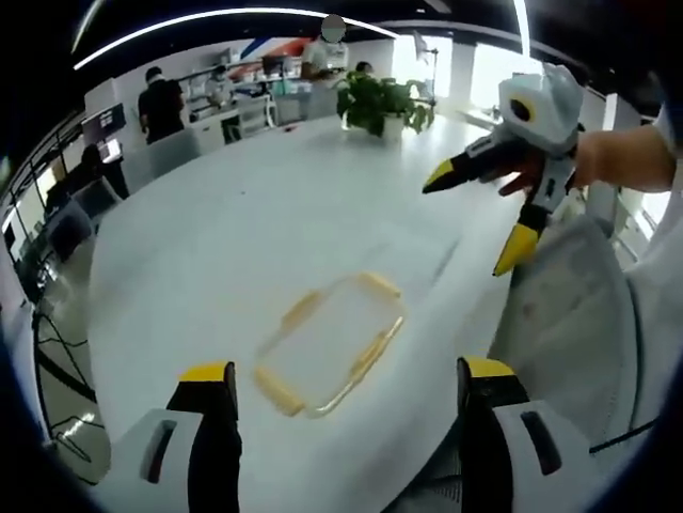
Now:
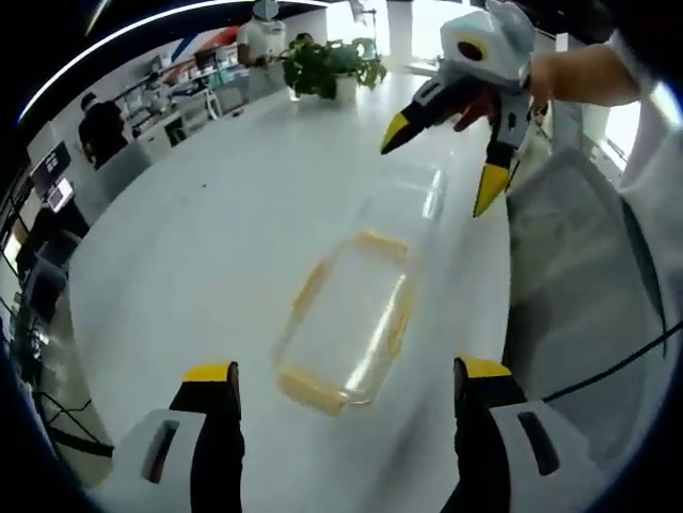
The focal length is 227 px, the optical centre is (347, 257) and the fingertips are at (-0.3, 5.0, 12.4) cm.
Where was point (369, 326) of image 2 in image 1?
[345, 354]
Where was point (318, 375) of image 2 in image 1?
[288, 382]
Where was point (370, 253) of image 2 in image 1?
[366, 293]
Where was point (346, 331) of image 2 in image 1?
[323, 352]
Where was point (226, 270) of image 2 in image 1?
[240, 273]
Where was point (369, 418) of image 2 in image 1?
[319, 428]
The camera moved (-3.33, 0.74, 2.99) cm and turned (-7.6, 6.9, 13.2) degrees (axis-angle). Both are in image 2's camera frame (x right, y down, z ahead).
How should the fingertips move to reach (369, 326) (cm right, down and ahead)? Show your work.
Same point in image 1: (345, 354)
Lens distortion: small
With the camera's turn undone = (345, 354) rotated by (7.6, -6.9, -13.2) degrees = (336, 322)
Shift in x = 336 - 369 = -33 px
Pixels from centre = 336 - 347 = -11 px
Depth = (focal length * move right - pixels from centre * move ahead) / shift = (227 * (-3.33) - (-11) * 2.99) / (-33) = (-755.91 - (-32.89)) / (-33) = -723.02 / (-33) = 21.9 cm
Right of the camera ≈ 2.2 cm
Down from the camera ≈ 6.9 cm
Offset = (right, down, depth) - fingertips = (2.2, 6.9, 21.9) - (-0.3, 5.0, 12.4) = (2.5, 1.9, 9.5) cm
Would closing now pinch that exact spot? no
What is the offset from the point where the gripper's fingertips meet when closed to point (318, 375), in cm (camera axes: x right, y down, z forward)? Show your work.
Same point in image 1: (288, 382)
Lens distortion: noticeable, but triangulation still works here
With the camera's turn undone = (288, 382) rotated by (7.6, -6.9, -13.2) degrees = (289, 361)
Shift in x = 289 - 318 = -29 px
Pixels from centre = 289 - 347 = -58 px
Depth = (focal length * move right - pixels from centre * move ahead) / shift = (227 * (-3.33) - (-58) * 2.99) / (-29) = (-755.91 - (-173.42)) / (-29) = -582.49 / (-29) = 20.1 cm
Right of the camera ≈ -2.9 cm
Down from the camera ≈ 11.7 cm
Offset = (right, down, depth) - fingertips = (-2.9, 11.7, 20.1) - (-0.3, 5.0, 12.4) = (-2.6, 6.7, 7.7) cm
Would closing now pinch that exact spot? no
